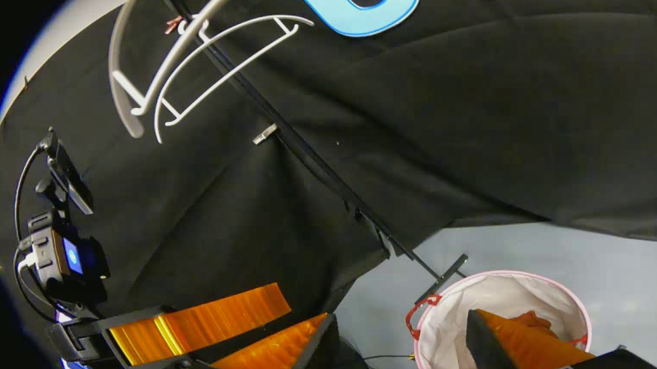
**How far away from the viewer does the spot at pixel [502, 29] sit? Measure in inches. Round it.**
15

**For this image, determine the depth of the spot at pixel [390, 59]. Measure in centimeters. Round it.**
61

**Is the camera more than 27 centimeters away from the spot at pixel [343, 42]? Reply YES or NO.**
YES

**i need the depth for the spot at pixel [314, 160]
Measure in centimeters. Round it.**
74

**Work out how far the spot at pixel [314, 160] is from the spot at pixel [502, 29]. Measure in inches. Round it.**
23

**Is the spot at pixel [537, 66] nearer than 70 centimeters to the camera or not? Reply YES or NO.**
YES

